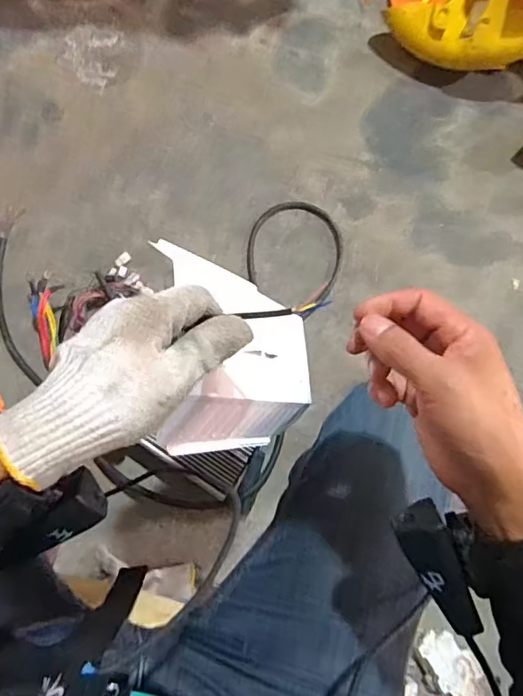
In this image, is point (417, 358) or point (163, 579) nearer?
point (417, 358)

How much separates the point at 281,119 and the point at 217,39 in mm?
240

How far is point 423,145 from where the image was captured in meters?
1.089

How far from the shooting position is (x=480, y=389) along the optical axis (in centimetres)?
29.5

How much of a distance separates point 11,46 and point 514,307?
3.936 feet

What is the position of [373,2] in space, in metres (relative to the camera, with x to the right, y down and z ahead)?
(0.263, -0.811, 1.129)

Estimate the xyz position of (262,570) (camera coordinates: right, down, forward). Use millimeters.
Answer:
(0, 198, 515)

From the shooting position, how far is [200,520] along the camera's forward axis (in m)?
0.944

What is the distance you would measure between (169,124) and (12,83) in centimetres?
34.2

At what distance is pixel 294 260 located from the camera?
1037 mm

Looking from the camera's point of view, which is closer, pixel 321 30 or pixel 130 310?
pixel 130 310

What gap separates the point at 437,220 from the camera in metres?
1.083

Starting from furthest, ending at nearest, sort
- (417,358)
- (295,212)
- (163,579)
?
(295,212), (163,579), (417,358)

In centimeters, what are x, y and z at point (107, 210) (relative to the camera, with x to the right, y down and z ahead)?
(-30.6, -27.5, 100.4)

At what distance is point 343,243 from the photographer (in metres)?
1.045

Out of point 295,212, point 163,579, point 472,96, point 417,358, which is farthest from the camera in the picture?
point 472,96

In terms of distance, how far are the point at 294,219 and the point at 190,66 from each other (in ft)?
1.372

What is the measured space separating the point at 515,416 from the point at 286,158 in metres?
0.894

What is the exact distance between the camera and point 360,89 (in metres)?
1.103

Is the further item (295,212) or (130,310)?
(295,212)

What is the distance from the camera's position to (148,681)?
421 mm

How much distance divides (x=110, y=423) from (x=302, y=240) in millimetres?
805

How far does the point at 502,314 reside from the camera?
1081 millimetres
